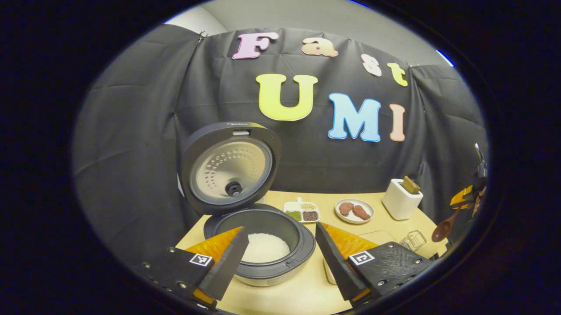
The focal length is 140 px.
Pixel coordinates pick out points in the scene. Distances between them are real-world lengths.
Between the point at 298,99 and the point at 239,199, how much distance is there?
26.31 inches

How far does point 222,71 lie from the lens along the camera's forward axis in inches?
26.41

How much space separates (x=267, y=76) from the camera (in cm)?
68.4

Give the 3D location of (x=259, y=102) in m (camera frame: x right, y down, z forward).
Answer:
(-0.123, -0.386, 0.730)

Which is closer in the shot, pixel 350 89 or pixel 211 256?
pixel 211 256

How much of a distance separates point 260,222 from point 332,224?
347mm

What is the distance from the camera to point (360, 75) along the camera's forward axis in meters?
0.646

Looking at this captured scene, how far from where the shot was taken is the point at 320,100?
0.717 metres

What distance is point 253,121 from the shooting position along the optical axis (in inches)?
30.00

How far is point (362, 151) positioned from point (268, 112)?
64.5 cm

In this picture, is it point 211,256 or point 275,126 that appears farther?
point 275,126

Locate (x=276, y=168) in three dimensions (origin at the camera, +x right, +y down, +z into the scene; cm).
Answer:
(-1.1, 2.2, 38.4)

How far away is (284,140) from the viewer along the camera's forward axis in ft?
2.583

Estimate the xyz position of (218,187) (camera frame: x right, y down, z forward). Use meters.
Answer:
(-0.153, 0.071, 0.314)

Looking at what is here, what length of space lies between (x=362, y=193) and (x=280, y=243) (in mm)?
800

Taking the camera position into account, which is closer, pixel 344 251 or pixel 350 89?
pixel 344 251

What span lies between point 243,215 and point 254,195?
0.076 meters

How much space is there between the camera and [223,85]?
69.8 centimetres

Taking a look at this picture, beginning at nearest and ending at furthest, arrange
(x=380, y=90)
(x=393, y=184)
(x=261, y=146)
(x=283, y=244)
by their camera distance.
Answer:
(x=261, y=146) < (x=283, y=244) < (x=393, y=184) < (x=380, y=90)

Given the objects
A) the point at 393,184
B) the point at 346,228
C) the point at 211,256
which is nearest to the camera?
the point at 211,256

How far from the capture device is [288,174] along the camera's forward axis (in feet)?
2.777

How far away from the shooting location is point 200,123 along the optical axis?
748mm

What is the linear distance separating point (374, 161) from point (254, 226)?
0.865 m
